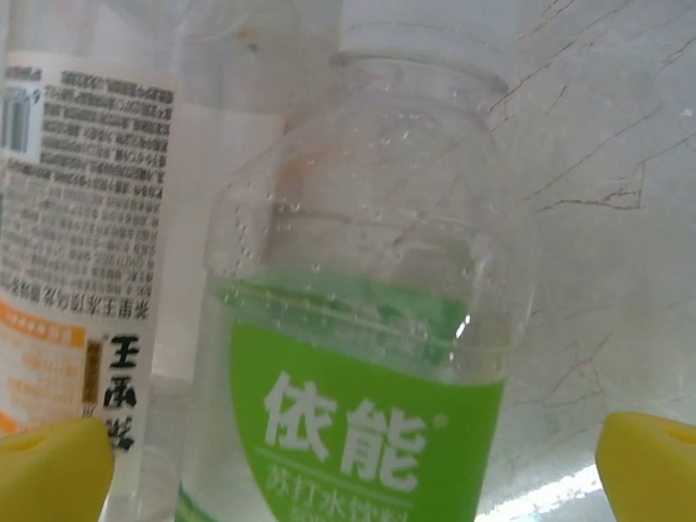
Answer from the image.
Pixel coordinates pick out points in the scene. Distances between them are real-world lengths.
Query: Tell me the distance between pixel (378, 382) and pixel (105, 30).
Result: Approximately 8.0 cm.
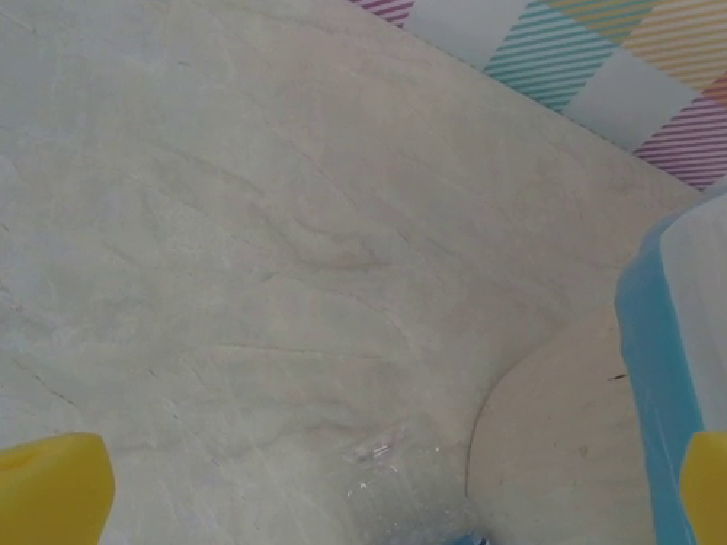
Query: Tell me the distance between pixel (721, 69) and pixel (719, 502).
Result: Approximately 49.8 cm.
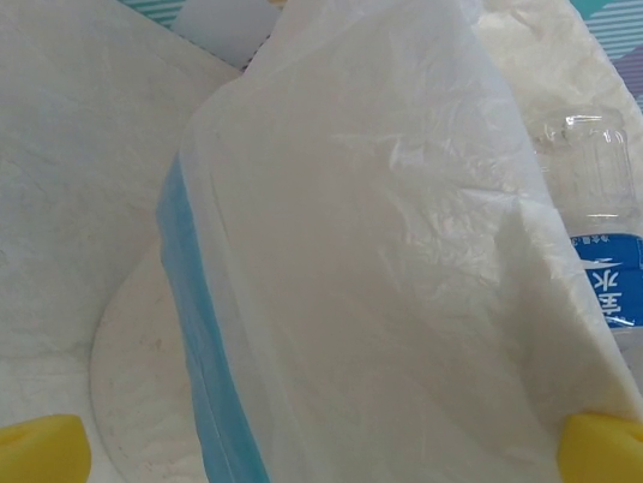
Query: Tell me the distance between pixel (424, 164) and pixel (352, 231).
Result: Approximately 2.4 cm.
